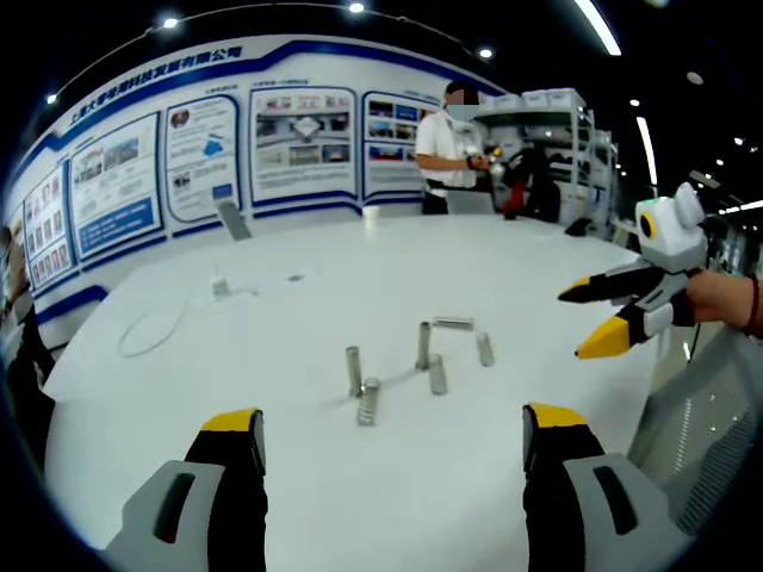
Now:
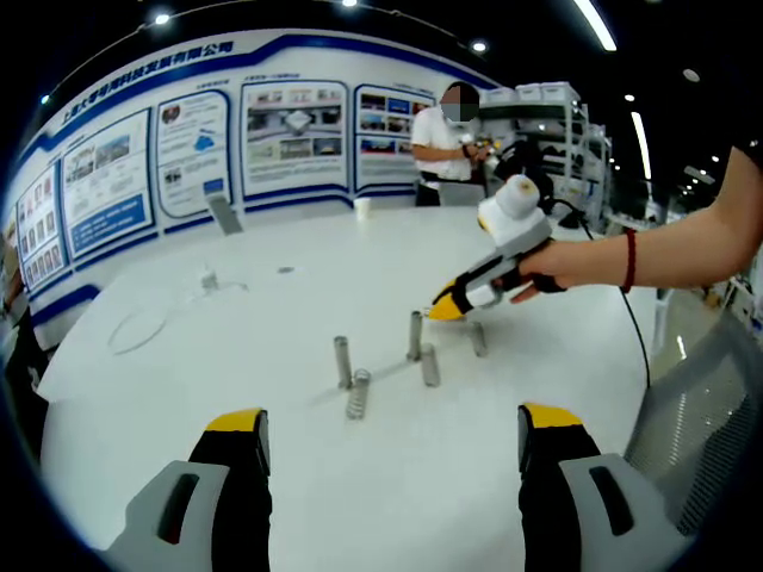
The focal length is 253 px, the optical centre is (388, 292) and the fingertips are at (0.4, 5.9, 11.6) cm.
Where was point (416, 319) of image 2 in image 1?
[425, 330]
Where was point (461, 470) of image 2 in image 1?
[467, 474]
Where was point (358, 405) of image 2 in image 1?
[368, 412]
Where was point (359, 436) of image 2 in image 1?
[368, 442]
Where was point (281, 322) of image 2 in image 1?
[292, 329]
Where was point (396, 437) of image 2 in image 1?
[404, 443]
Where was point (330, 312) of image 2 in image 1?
[340, 321]
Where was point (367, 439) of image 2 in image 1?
[376, 445]
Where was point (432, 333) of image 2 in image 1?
[440, 343]
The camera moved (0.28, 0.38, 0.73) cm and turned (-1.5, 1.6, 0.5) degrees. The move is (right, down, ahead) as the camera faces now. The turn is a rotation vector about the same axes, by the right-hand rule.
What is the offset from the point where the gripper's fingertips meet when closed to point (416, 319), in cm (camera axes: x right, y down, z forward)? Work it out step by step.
In image 1: (425, 330)
Lens distortion: small
With the camera's turn undone = (425, 330) rotated by (1.5, -1.6, -0.5) degrees = (418, 323)
Shift in y = 323 - 319 = 4 px, too small to triangulate
Depth ~ 24.6 cm
Right of the camera = (x - centre x) * depth / focal length = (416 - 388) * 24.6 / 253 = 2.7 cm
Down from the camera = (y - centre y) * depth / focal length = (319 - 292) * 24.6 / 253 = 2.6 cm
From the fingertips = (right, down, depth) - fingertips = (2.7, 2.6, 24.6) - (0.4, 5.9, 11.6) = (2.3, -3.3, 13.0) cm
Between the fingers? no
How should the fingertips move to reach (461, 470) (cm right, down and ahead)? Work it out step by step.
In image 1: (467, 474)
Lens distortion: too large to triangulate
Depth ~ 15.1 cm
Right of the camera ~ 5.6 cm
Down from the camera ~ 13.5 cm
From the fingertips = (right, down, depth) - fingertips = (5.6, 13.5, 15.1) - (0.4, 5.9, 11.6) = (5.2, 7.6, 3.5) cm
Between the fingers? no
